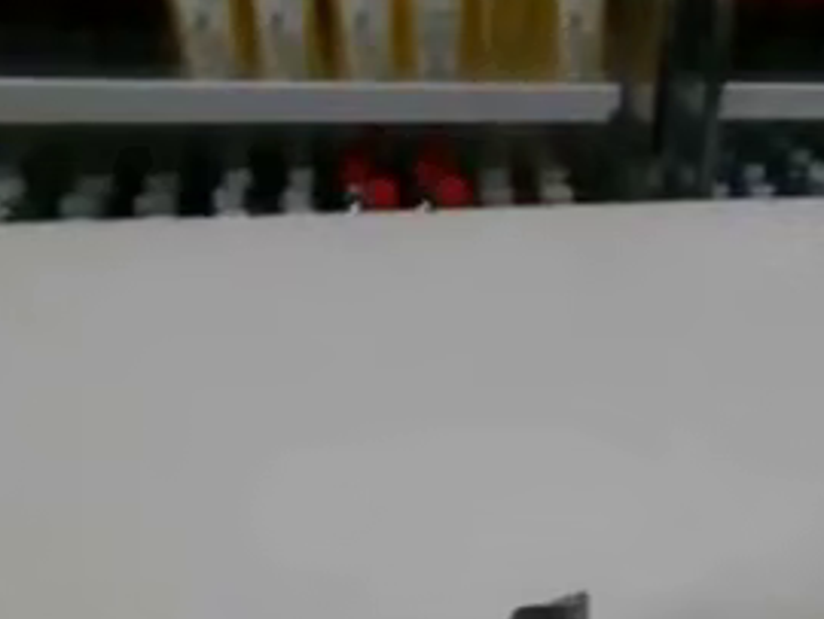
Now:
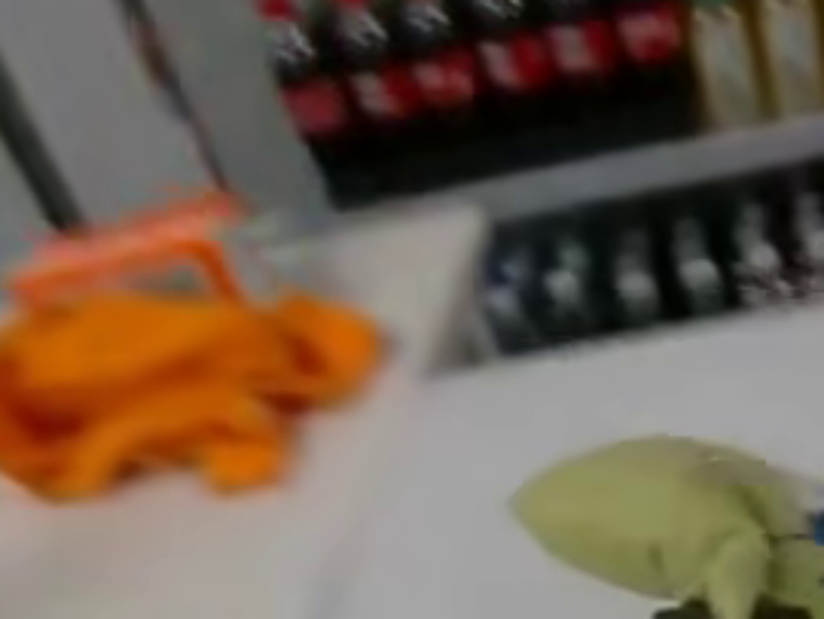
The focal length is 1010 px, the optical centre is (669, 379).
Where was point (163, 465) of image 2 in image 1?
out of view
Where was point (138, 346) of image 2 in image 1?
out of view
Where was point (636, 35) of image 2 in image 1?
out of view
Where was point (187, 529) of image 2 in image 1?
out of view
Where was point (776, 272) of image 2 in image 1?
hidden
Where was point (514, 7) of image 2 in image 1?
out of view
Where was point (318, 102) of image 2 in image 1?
out of view
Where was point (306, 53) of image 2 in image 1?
out of view
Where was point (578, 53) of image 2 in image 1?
out of view
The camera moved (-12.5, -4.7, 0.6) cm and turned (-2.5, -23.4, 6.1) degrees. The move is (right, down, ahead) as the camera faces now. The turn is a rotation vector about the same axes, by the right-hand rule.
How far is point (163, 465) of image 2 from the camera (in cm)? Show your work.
Match in image 1: out of view, so can't triangulate
Depth by eye ~ 59.4 cm
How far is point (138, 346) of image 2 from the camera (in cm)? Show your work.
Match in image 1: out of view, so can't triangulate
Depth by eye ~ 61.1 cm
